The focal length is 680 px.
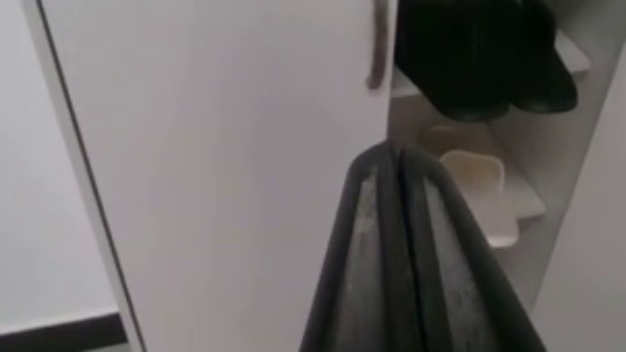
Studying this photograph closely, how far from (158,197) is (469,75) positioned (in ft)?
0.927

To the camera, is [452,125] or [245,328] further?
[452,125]

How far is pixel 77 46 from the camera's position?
419mm

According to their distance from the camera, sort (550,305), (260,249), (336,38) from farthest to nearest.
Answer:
(550,305) → (260,249) → (336,38)

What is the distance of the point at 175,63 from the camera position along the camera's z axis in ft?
1.463

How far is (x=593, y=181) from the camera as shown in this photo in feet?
2.164

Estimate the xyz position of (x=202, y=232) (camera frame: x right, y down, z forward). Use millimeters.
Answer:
(-89, 46, 550)

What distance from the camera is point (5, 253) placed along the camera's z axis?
0.859 meters

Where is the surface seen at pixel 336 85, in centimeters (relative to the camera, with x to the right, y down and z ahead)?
(1.7, -6.5, 49.6)

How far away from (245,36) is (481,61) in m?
0.253

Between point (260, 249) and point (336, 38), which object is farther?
point (260, 249)

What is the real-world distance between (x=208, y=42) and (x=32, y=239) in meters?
0.524

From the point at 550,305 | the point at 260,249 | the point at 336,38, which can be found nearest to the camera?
the point at 336,38

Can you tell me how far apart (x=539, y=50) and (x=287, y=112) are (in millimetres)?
271

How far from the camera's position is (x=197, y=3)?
1.391 ft

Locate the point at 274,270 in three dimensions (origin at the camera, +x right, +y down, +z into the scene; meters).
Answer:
(-0.034, 0.084, 0.607)

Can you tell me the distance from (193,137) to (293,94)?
0.077 metres

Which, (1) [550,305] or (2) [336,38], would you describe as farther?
(1) [550,305]

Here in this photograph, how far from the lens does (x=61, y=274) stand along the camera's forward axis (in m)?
0.906

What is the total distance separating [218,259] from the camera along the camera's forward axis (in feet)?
1.896

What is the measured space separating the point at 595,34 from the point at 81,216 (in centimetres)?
61.6

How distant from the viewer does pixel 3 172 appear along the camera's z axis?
78.3cm

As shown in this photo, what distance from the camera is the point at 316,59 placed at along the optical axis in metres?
0.475
